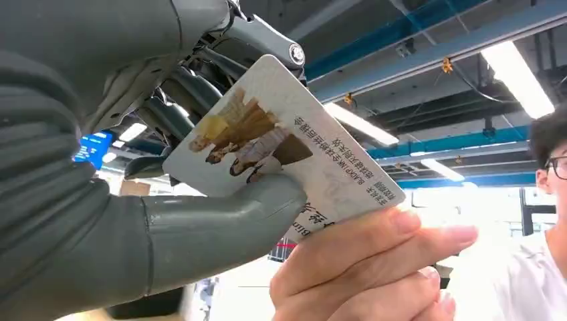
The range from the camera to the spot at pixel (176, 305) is 36.0 in.
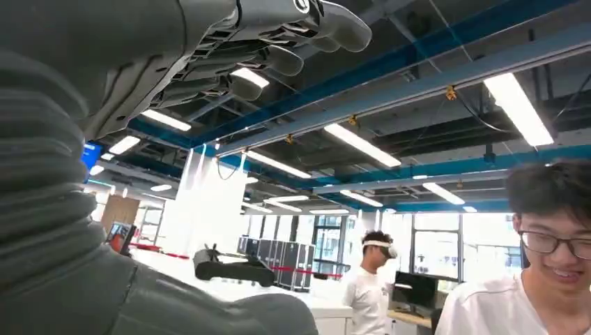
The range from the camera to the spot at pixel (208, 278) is 24.2 in.
